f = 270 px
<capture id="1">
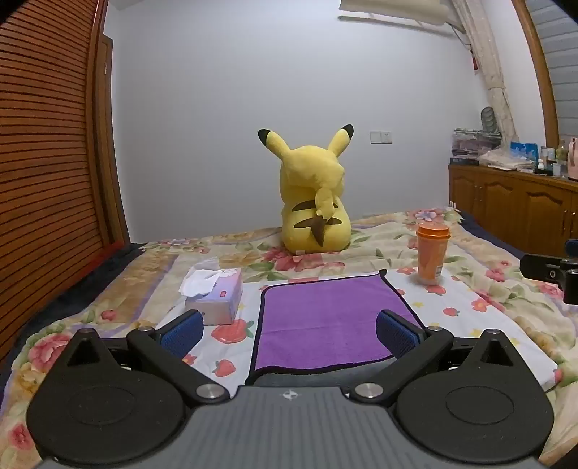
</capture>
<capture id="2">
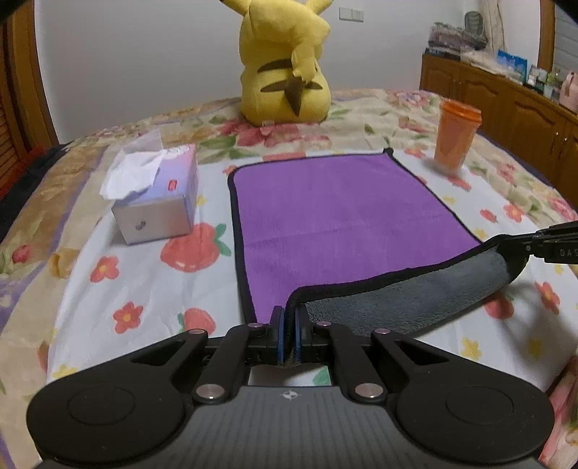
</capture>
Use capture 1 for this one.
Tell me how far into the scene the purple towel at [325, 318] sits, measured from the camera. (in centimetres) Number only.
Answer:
49
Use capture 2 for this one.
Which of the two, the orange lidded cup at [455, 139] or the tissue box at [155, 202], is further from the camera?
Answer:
orange lidded cup
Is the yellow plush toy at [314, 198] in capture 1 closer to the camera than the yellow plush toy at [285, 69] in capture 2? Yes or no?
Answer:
no
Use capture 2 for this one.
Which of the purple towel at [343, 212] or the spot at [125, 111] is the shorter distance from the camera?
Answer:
purple towel at [343, 212]
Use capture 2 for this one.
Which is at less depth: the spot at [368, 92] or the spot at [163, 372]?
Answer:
spot at [163, 372]
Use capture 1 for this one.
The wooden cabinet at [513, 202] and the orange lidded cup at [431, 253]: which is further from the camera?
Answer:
wooden cabinet
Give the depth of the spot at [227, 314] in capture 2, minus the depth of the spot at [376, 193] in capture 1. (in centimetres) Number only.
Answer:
-167
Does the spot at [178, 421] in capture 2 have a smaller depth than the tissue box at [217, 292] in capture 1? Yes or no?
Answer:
yes
